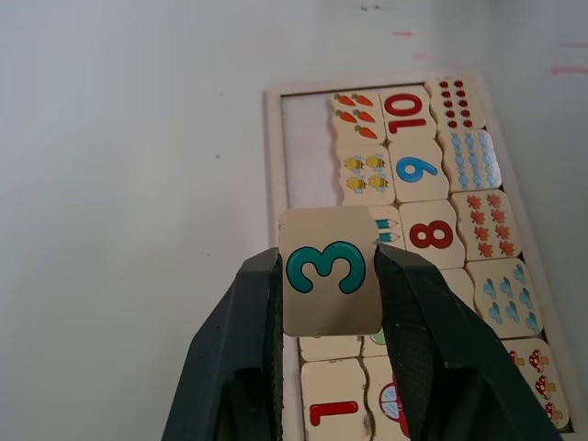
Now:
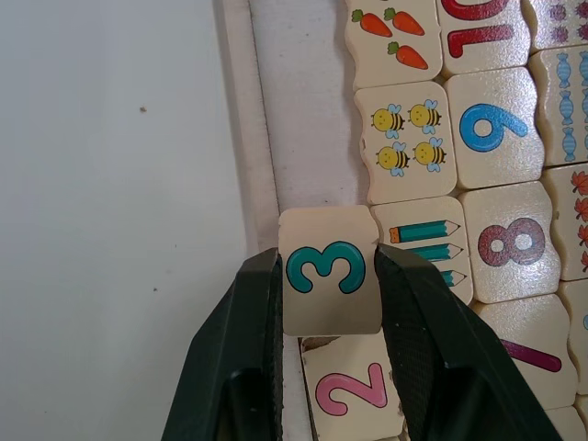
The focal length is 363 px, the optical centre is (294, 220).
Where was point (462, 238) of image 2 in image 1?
[399, 230]
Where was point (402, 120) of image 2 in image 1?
[362, 164]
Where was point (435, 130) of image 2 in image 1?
[381, 170]
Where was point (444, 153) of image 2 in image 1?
[387, 182]
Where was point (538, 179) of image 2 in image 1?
[446, 198]
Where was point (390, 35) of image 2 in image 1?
[356, 122]
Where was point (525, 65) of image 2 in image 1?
[434, 138]
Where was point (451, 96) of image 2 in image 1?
[391, 152]
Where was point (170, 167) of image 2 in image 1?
[228, 186]
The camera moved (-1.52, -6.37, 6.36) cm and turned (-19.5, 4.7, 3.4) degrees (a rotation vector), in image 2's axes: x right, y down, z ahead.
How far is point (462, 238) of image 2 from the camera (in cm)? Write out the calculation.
Same point in image 1: (399, 230)
Lens distortion: small
Without the rotation = (399, 230) rotated by (19.5, -4.7, -3.4) degrees = (368, 98)
Shift in y = 98 − 238 = -140 px
Pixels from centre = 98 − 220 = -122 px
Depth = (focal length × move down − pixels from centre × move ahead) ÷ shift = (363 × (-6.37) − (-122) × 6.36) ÷ (-140) = (-2312.31 − (-775.92)) ÷ (-140) = -1536.39 ÷ (-140) = 11.0 cm
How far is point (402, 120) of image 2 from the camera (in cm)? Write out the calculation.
Same point in image 1: (362, 164)
Lens distortion: small
Without the rotation = (362, 164) rotated by (19.5, -4.7, -3.4) degrees = (330, 23)
Shift in y = 23 − 120 = -97 px
Pixels from centre = 23 − 220 = -197 px
Depth = (focal length × move down − pixels from centre × move ahead) ÷ shift = (363 × (-6.37) − (-197) × 6.36) ÷ (-97) = (-2312.31 − (-1252.92)) ÷ (-97) = -1059.39 ÷ (-97) = 10.9 cm
